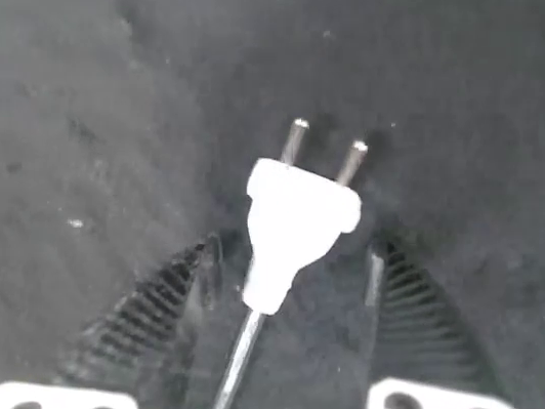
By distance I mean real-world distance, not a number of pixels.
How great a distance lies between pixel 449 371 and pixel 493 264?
4.3 centimetres

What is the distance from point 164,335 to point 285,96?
56 millimetres

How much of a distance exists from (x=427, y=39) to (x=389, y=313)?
0.183 feet

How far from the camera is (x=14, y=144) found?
111 mm

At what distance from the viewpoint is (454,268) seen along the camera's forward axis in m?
0.119

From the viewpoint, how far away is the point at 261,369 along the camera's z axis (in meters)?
0.140

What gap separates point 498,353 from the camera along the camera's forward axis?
0.131 meters

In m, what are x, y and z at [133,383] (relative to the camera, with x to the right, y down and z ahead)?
(-0.024, 0.031, 0.081)

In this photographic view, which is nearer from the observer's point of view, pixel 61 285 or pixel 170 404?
pixel 170 404

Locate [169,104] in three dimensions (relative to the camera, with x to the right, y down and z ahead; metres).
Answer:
(-0.023, -0.023, 0.104)

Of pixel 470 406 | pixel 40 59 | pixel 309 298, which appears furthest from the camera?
pixel 309 298

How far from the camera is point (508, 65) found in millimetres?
96

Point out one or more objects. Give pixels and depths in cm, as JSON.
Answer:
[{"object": "white two-prong plug", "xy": [298, 206], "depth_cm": 11.1}]

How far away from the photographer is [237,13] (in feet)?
0.309

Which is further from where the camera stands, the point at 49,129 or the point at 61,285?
the point at 61,285

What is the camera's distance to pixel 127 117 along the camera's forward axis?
0.348 ft

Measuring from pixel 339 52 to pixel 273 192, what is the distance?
1.37 inches

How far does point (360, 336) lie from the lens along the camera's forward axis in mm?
131
